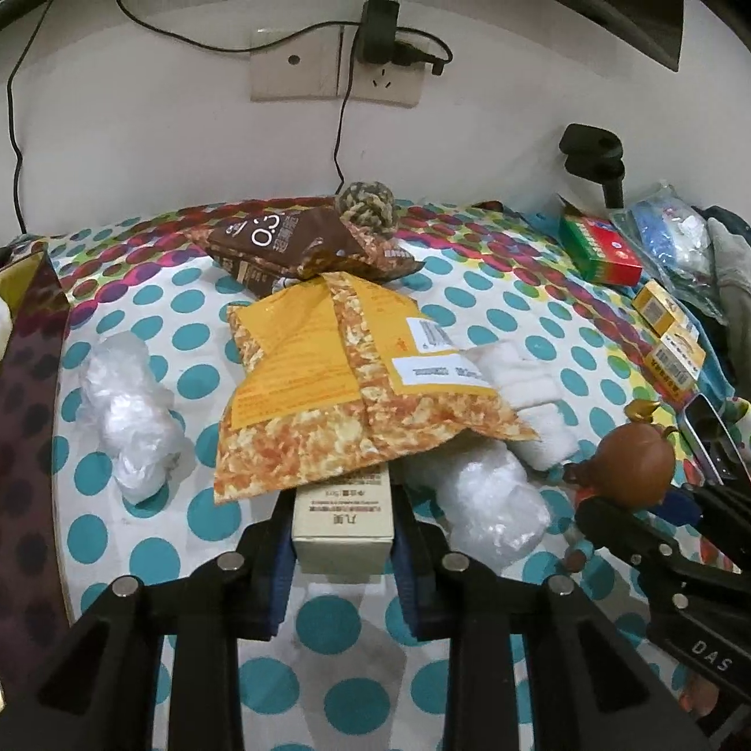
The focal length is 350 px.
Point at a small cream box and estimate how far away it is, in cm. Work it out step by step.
Pixel: (344, 523)
Edges: (292, 528), (392, 521)
Size in pixels = √((392 − 292)² + (528 − 521)²) = 100 px
True size ≈ 2.8 cm
Depth = focal length × true size ÷ size in pixels = 350 × 2.8 ÷ 100 = 9.8 cm
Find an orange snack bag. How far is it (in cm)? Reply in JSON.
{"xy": [348, 382], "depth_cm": 11.0}
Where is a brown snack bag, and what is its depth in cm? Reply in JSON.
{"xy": [290, 243], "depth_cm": 19.6}
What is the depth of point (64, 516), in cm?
12.6
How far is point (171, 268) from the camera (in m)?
0.246
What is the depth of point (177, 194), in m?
0.307
